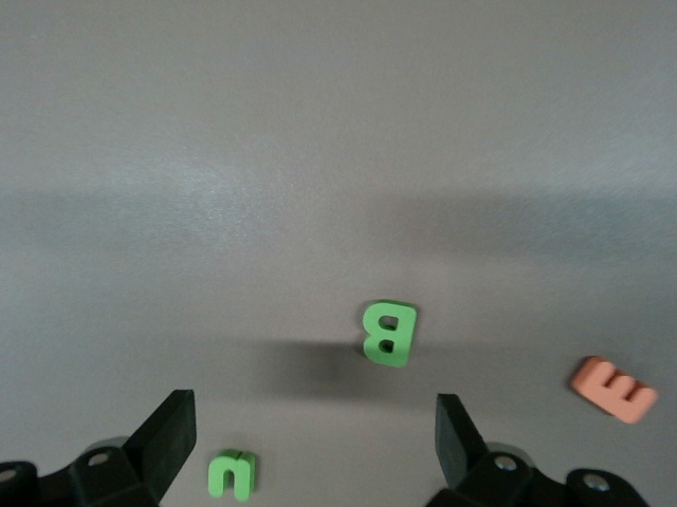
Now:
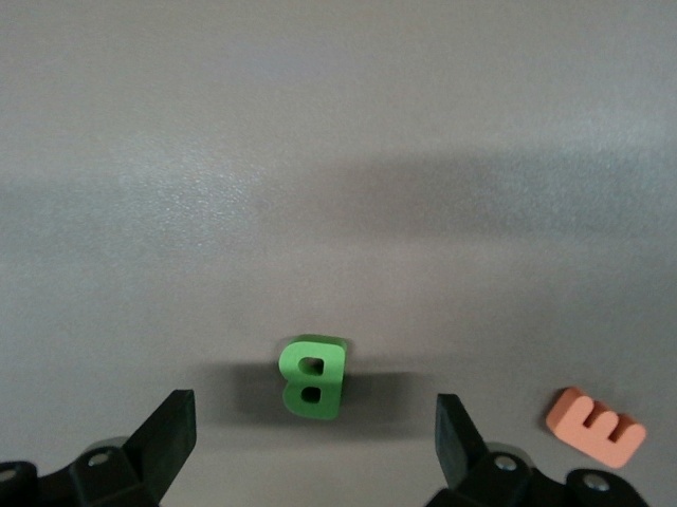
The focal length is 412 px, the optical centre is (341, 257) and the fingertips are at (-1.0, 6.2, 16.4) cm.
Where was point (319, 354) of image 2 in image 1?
[396, 313]
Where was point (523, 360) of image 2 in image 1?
[556, 334]
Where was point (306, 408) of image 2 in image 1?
[381, 356]
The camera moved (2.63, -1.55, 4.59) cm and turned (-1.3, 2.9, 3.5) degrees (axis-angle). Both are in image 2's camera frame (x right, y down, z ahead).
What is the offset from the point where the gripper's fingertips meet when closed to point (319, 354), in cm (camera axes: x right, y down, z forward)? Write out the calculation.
Same point in image 1: (396, 313)
Lens distortion: small
With the camera's turn undone = (396, 313) rotated by (1.3, -2.9, -3.5) degrees = (378, 300)
Parallax in x = 378 - 319 = 59 px
Pixels from centre = 378 - 341 = 37 px
Depth = (focal length * move right - pixels from centre * move ahead) / parallax = (412 * 2.63 - 37 * 4.59) / 59 = (1083.56 - 169.83) / 59 = 913.73 / 59 = 15.5 cm
Right of the camera = (x - centre x) * depth / focal length = (319 - 341) * 15.5 / 412 = -0.8 cm
Down from the camera = (y - centre y) * depth / focal length = (354 - 257) * 15.5 / 412 = 3.6 cm
Offset = (right, down, depth) - fingertips = (-0.8, 3.6, 15.5) - (-1.0, 6.2, 16.4) = (0.2, -2.6, -0.9) cm
Between the fingers? no
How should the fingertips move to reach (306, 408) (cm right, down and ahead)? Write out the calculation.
Same point in image 1: (381, 356)
Lens distortion: small
With the camera's turn undone = (381, 356) rotated by (1.3, -2.9, -3.5) degrees = (366, 344)
Parallax in y = 344 - 408 = -64 px
Pixels from centre = 344 - 257 = 87 px
Depth = (focal length * move down - pixels from centre * move ahead) / parallax = (412 * (-1.55) - 87 * 4.59) / (-64) = (-638.6 - 399.33) / (-64) = -1037.93 / (-64) = 16.2 cm
Right of the camera = (x - centre x) * depth / focal length = (306 - 341) * 16.2 / 412 = -1.4 cm
Down from the camera = (y - centre y) * depth / focal length = (408 - 257) * 16.2 / 412 = 5.9 cm
Offset = (right, down, depth) - fingertips = (-1.4, 5.9, 16.2) - (-1.0, 6.2, 16.4) = (-0.4, -0.3, -0.2) cm
Between the fingers? yes
